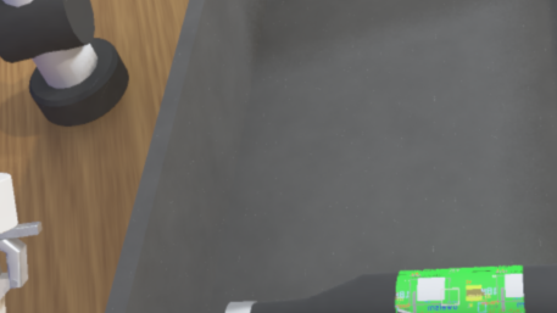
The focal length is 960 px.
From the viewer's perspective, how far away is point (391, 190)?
2.368ft

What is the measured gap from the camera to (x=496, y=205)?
2.256 ft

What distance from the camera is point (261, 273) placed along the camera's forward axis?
0.706m

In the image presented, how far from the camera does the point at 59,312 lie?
0.738 meters

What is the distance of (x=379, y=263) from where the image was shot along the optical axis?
2.241ft

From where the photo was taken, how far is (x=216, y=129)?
0.744 metres

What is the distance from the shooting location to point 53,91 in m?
0.858

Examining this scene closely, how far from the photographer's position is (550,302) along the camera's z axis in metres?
0.563
